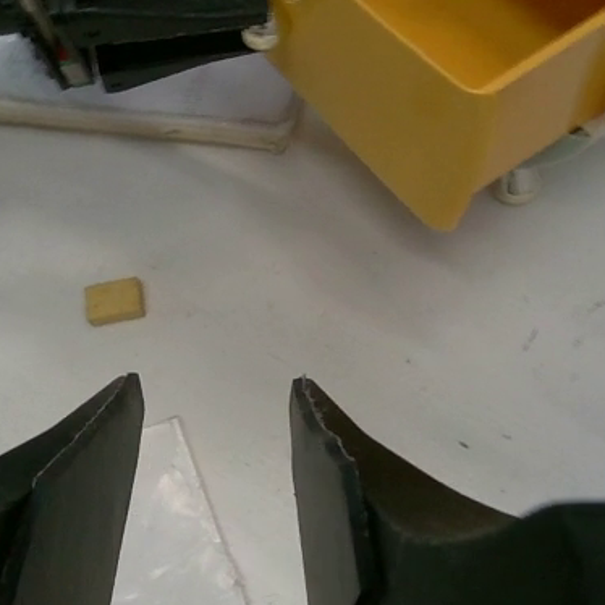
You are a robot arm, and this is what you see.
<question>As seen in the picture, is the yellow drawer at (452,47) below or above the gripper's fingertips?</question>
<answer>above</answer>
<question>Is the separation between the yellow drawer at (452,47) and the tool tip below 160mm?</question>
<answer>no</answer>
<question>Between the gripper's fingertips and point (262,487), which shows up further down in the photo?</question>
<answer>point (262,487)</answer>
